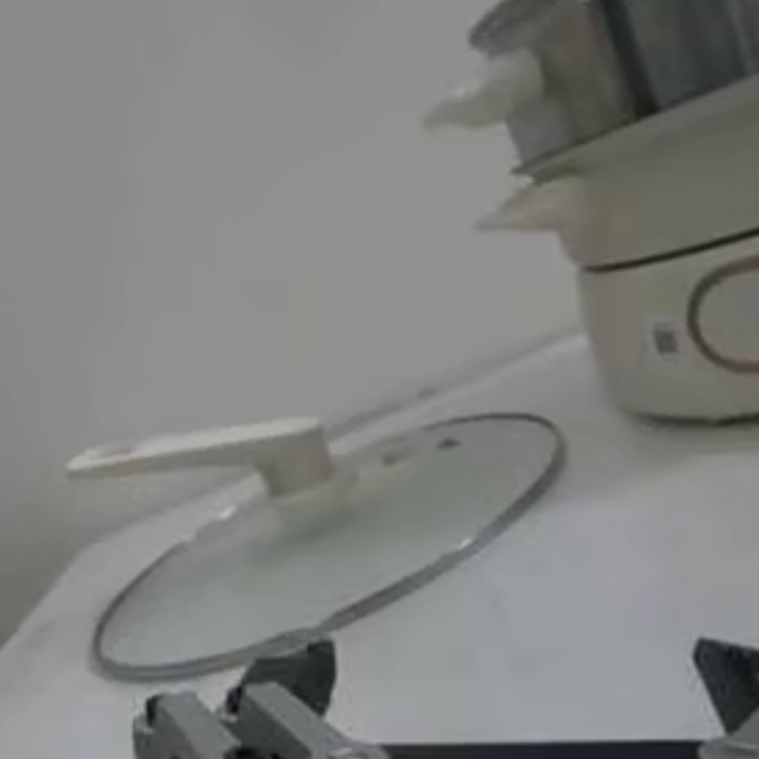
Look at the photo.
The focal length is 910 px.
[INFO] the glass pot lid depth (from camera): 49.2 centimeters
